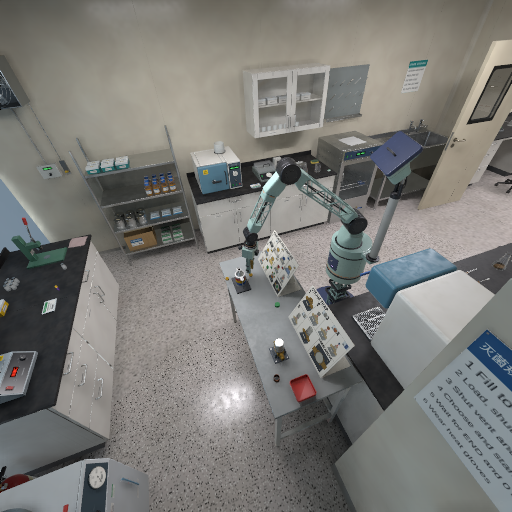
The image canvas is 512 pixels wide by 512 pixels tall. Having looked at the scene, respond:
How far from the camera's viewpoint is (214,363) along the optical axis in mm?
2342

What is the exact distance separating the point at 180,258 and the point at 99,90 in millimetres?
1971

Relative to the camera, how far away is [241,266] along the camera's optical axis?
2.055 meters

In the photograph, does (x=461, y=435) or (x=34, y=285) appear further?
(x=34, y=285)

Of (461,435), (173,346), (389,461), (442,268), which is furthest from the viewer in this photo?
(173,346)

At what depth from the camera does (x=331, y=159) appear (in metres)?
3.360

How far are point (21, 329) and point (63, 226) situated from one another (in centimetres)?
189.2

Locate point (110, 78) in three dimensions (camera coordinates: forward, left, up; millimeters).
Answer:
(2442, 1405, 1714)

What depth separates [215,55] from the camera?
2601mm

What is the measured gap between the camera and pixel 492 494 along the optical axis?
0.610m

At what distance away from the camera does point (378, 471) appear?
115.7 centimetres

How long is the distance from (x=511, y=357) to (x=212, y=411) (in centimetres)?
207.3

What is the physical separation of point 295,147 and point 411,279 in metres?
2.845

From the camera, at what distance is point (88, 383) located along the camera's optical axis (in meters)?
1.790

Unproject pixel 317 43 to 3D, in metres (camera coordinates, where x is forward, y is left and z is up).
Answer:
(2.838, -0.690, 2.385)

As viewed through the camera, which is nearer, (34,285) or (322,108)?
(34,285)

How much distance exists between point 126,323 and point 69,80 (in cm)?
240.8

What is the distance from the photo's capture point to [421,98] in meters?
3.729

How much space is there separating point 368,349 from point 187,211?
2489 mm

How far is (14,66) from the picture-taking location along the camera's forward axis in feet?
7.171

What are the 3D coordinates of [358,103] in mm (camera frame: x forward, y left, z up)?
(3437, -1393, 2073)

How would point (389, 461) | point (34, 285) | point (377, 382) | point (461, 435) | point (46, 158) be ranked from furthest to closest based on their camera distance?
point (46, 158) → point (34, 285) → point (377, 382) → point (389, 461) → point (461, 435)

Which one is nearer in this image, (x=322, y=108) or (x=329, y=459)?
(x=329, y=459)
